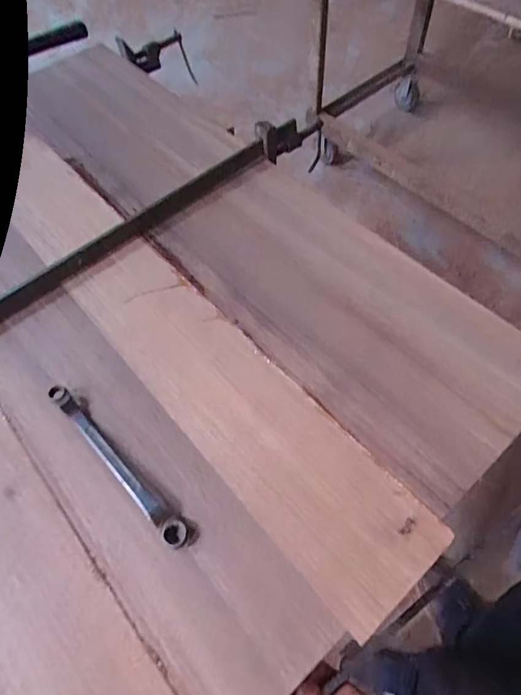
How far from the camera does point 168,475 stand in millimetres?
418

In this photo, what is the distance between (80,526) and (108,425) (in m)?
0.091

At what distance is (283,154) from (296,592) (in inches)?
21.24

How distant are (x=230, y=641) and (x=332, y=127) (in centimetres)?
140.4

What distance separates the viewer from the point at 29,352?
0.488 meters

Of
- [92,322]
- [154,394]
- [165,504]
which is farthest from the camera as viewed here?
[92,322]

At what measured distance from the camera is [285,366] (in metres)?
0.464

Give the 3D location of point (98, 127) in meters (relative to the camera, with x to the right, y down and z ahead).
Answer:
(-0.233, -0.318, 0.670)

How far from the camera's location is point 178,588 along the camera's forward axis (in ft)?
1.228

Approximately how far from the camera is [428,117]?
1.851 m

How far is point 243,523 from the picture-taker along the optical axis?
15.45 inches

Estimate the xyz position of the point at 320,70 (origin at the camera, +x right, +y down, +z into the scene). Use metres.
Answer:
(0.182, -0.835, 1.402)

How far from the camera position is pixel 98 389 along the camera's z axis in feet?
1.518

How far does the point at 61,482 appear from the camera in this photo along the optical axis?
421 millimetres

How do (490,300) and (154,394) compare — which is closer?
(154,394)

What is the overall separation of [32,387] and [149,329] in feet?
0.423

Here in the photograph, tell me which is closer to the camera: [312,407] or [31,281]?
[312,407]

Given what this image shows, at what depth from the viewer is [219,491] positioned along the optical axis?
0.408m

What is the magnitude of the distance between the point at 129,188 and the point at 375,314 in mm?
353

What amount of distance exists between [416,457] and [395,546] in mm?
79

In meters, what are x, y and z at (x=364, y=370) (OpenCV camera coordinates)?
(0.102, 0.023, 0.458)

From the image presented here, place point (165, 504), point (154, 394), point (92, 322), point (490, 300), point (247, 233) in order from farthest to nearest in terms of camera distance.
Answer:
point (490, 300)
point (247, 233)
point (92, 322)
point (154, 394)
point (165, 504)
